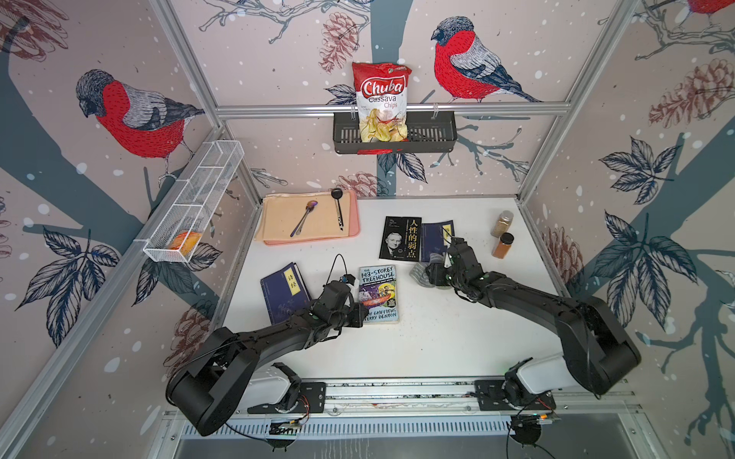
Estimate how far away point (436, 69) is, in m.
0.89
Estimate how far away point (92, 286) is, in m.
0.56
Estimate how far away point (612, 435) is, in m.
0.71
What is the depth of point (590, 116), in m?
0.95
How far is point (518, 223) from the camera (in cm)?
115.6
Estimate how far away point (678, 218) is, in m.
0.62
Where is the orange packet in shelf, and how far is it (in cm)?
(187, 241), 67.0 cm
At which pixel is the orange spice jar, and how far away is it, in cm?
(501, 249), 100.3 cm
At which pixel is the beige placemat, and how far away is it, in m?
(299, 215), 1.164 m
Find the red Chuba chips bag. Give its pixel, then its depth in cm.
(381, 88), 83.0 cm
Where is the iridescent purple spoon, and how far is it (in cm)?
(312, 204), 120.5 cm
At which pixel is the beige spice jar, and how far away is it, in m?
(502, 225), 1.039 m
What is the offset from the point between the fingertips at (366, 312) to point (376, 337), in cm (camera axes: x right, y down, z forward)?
3.0, 7.2, -1.5
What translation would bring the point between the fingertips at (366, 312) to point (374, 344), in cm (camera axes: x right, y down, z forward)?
2.4, 9.4, -1.4
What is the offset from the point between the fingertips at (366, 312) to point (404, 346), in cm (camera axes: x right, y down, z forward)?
11.5, 9.2, -3.1
